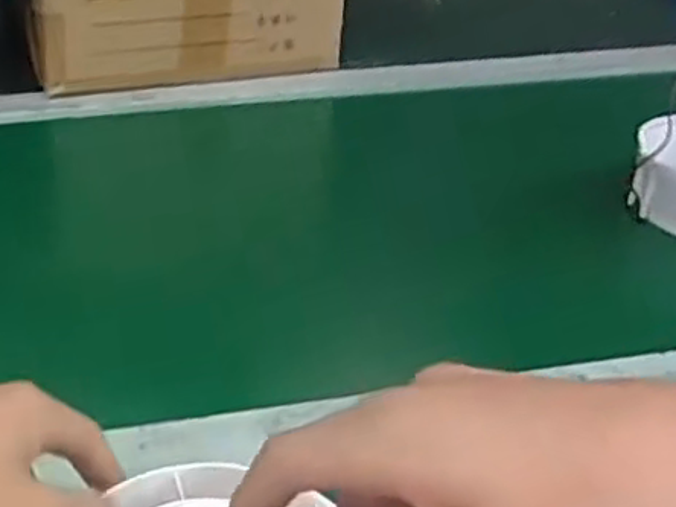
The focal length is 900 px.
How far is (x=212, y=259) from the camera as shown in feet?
2.99

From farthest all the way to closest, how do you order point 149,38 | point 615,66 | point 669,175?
point 615,66 → point 149,38 → point 669,175

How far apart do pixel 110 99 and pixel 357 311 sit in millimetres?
336

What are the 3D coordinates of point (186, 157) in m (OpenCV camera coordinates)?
(-0.151, -0.095, 0.882)

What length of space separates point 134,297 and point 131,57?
0.25 meters

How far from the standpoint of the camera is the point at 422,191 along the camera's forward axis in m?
0.92

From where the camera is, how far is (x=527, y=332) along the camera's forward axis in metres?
0.92

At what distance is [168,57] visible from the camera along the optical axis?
794 millimetres

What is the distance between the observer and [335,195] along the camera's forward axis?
0.93 metres

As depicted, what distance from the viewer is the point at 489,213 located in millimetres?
911

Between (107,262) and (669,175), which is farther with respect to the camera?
(107,262)

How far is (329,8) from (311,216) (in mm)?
212

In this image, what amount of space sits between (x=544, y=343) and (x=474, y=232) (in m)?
0.12

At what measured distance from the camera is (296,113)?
900 millimetres

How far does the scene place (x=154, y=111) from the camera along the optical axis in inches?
32.01

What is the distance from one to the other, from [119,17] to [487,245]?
0.42m

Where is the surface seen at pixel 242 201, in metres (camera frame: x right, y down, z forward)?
(-0.097, -0.053, 0.912)

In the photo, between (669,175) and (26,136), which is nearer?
(669,175)

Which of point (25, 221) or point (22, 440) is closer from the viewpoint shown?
point (22, 440)

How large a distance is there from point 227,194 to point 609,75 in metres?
0.37

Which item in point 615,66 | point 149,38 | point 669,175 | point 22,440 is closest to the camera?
point 22,440

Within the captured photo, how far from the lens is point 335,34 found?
2.809ft

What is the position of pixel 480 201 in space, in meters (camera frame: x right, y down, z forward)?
(0.136, -0.052, 0.911)
